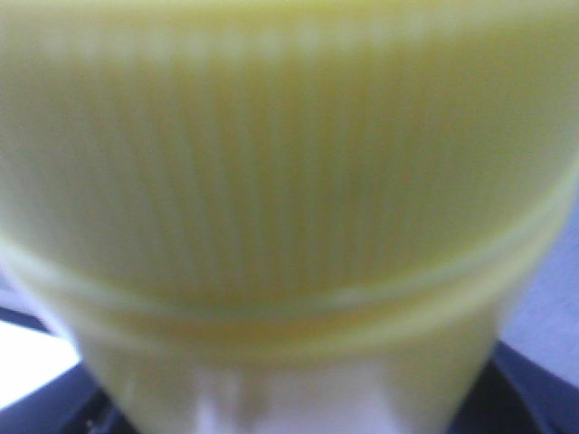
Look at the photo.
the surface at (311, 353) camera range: 8.8 centimeters
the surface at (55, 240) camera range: 7.8 centimeters
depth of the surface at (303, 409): 7.6 centimeters
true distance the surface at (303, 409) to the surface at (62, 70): 6.7 centimeters
